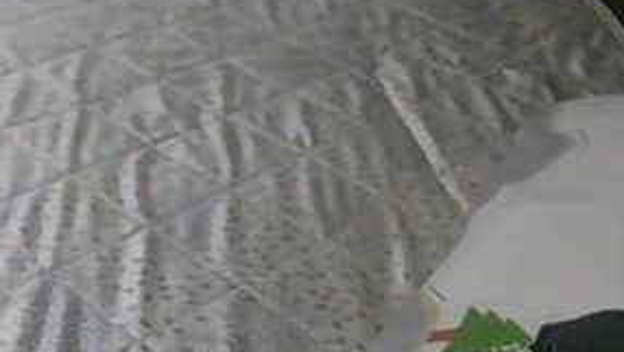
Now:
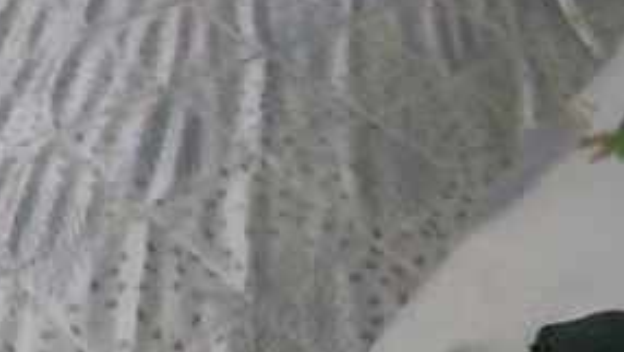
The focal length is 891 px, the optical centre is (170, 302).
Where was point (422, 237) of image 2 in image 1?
out of view
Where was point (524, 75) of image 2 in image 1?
[395, 235]
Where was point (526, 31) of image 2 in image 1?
[397, 189]
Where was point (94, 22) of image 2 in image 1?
out of view
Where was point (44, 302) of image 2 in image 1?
out of view
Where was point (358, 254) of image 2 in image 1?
out of view
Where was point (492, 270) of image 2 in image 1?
out of view
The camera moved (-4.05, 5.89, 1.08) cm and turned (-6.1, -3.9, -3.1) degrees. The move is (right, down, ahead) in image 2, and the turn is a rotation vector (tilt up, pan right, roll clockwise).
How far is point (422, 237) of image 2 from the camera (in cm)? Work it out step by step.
Match in image 1: out of view, so can't triangulate
Estimated depth ≈ 57.3 cm
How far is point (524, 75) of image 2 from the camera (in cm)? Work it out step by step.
Match in image 1: (395, 235)
Lens distortion: small
Corrected for the turn = (395, 235) rotated by (6.1, 3.9, 3.1) degrees = (470, 151)
Parallax in y = 151 − 75 = 76 px
Pixels from centre = 151 − 302 = -151 px
Depth = (focal length × move down − pixels from centre × move ahead) / parallax = (891 × 5.89 − (-151) × 1.08) / 76 = (5247.99 − (-163.08)) / 76 = 5411.07 / 76 = 71.2 cm
